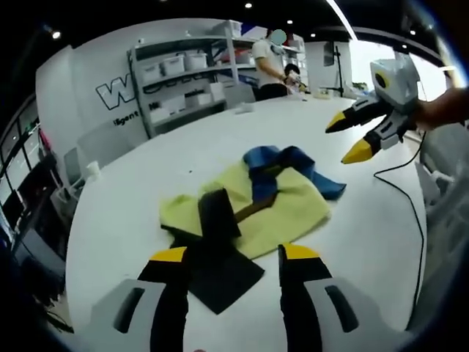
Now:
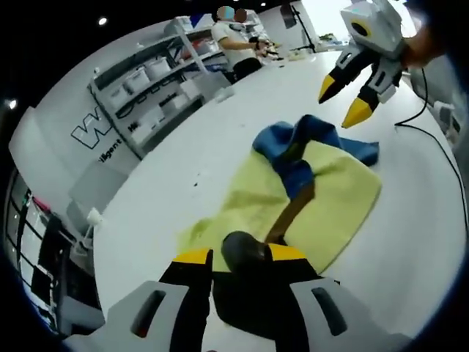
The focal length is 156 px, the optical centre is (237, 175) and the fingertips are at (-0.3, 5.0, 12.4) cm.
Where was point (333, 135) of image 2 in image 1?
[309, 168]
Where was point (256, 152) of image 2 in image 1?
[244, 161]
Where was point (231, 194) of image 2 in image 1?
[212, 184]
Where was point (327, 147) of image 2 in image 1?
[299, 175]
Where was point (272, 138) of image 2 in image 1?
[258, 155]
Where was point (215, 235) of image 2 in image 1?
[191, 207]
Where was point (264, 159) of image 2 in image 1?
[246, 168]
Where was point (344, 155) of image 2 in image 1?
[308, 184]
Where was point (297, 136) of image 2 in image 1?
[279, 160]
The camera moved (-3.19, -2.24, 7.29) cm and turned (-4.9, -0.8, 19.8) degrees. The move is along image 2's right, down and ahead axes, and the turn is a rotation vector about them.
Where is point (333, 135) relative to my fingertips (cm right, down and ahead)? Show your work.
In image 1: (309, 168)
Lens distortion: too large to triangulate
Depth by eye ≈ 25.0 cm
Right of the camera ≈ 18.3 cm
Down from the camera ≈ -7.7 cm
From the fingertips = (right, down, depth) - fingertips = (18.3, -7.7, 25.0) - (-0.3, 5.0, 12.4) = (18.6, -12.7, 12.6) cm
If I closed now, would that point be between the fingertips? no
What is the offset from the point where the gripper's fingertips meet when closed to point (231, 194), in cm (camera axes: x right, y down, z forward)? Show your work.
In image 1: (212, 184)
Lens distortion: small
With the camera's turn undone = (212, 184) rotated by (4.9, 0.8, -19.8) degrees = (216, 178)
Disparity in y = 178 - 194 = -16 px
Pixels from centre = 178 - 175 = 3 px
Depth = (focal length · move down - pixels from centre · move ahead) / disparity = (156 · (-2.24) - 3 · 7.29) / (-16) = (-349.44 - 21.87) / (-16) = -371.31 / (-16) = 23.2 cm
Right of the camera = (x - centre x) · depth / focal length = (231 - 237) · 23.2 / 156 = -0.9 cm
Down from the camera = (y - centre y) · depth / focal length = (194 - 175) · 23.2 / 156 = 2.8 cm
From the fingertips = (right, down, depth) - fingertips = (-0.9, 2.8, 23.2) - (-0.3, 5.0, 12.4) = (-0.6, -2.2, 10.8) cm
If I closed now, would that point be between the fingertips? no
